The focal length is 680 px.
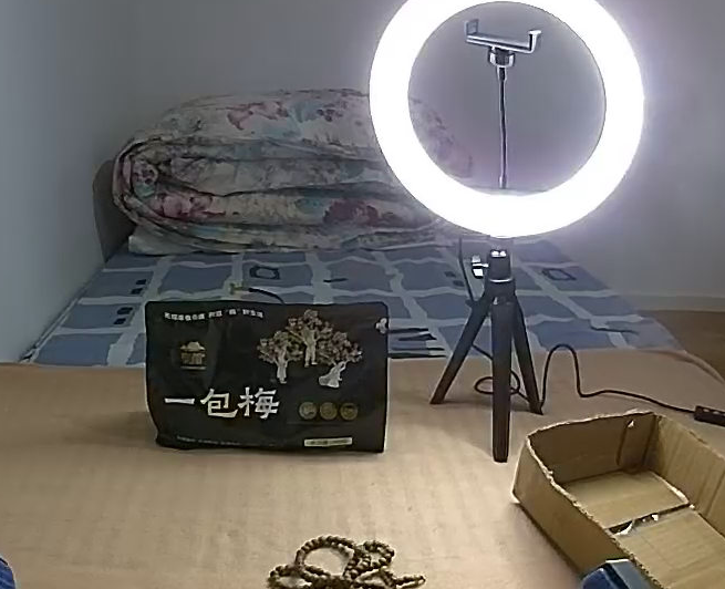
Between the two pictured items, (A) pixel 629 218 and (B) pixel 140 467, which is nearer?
(B) pixel 140 467

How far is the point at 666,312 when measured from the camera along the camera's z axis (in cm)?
215.8

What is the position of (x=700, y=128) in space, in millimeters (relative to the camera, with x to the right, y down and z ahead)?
(1106, -557, 1996)

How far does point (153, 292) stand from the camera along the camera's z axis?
118.2 cm

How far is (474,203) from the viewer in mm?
653

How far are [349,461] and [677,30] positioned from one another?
187.8 cm

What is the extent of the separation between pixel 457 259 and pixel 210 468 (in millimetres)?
898

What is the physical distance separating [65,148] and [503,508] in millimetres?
972

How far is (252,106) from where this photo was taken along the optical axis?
1.374 meters

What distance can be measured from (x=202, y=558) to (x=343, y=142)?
1021 mm

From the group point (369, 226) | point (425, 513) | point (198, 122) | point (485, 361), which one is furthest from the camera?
point (369, 226)

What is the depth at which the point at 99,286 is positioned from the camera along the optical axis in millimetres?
1224

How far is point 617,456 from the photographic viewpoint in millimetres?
628

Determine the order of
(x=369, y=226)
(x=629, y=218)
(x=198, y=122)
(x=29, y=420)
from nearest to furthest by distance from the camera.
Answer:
(x=29, y=420) → (x=198, y=122) → (x=369, y=226) → (x=629, y=218)

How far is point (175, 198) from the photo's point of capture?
1.365 meters

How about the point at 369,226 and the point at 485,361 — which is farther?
the point at 369,226

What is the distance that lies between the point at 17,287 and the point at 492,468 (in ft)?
2.346

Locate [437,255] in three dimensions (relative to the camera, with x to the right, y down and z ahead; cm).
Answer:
(16.1, -8.5, 145.8)

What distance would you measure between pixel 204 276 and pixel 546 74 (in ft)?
3.928

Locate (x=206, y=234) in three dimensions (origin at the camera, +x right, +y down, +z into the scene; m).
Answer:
(-0.324, -0.130, 1.402)

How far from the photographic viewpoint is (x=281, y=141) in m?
1.361

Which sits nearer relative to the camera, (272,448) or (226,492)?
(226,492)

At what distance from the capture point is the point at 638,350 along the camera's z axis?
0.950 m
